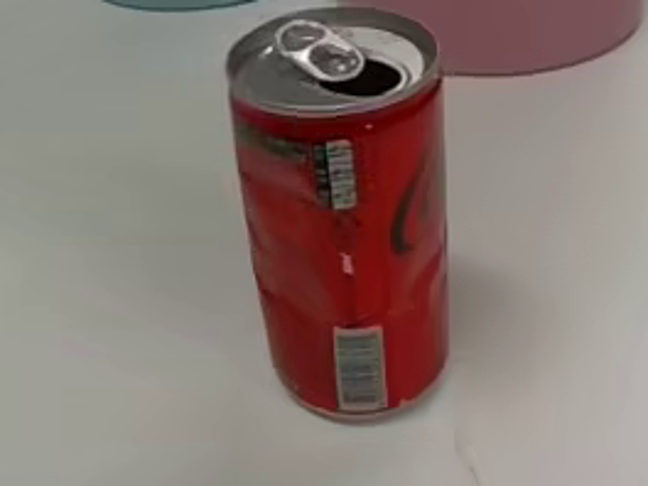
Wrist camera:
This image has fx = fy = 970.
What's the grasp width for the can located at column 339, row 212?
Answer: Probably around 5.2 cm.
